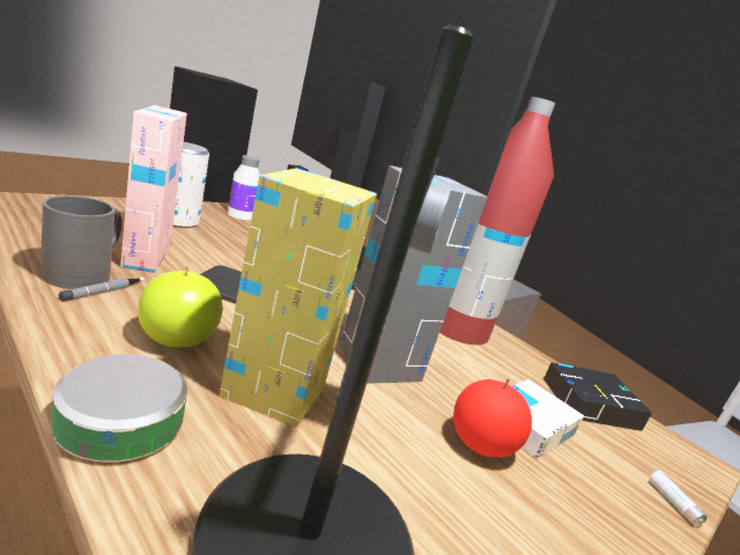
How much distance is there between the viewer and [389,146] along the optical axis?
0.673m

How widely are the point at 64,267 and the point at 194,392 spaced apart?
0.711 feet

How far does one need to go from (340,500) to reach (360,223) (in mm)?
197

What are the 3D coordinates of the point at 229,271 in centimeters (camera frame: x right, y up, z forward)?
(-18.4, 0.8, 63.4)

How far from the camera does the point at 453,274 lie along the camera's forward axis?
1.550 ft

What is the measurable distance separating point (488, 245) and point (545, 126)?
153 millimetres

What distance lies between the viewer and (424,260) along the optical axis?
1.480 feet

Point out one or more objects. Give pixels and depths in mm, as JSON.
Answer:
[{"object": "bottle", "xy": [503, 228], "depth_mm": 582}, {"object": "box", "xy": [152, 186], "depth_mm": 551}, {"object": "pen", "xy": [96, 288], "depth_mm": 506}, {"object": "can", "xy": [118, 407], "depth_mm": 321}]

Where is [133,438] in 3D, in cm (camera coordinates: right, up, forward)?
(-15.5, -10.6, 31.7)

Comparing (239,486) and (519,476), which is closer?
(239,486)

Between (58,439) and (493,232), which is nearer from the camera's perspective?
(58,439)

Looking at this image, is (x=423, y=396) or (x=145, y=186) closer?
(x=423, y=396)

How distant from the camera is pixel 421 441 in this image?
0.428 meters

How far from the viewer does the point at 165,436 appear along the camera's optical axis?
0.338 meters

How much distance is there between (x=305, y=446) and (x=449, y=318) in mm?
306

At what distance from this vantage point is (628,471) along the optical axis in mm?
468

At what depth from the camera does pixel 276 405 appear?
0.399 m

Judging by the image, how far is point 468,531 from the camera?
1.141ft
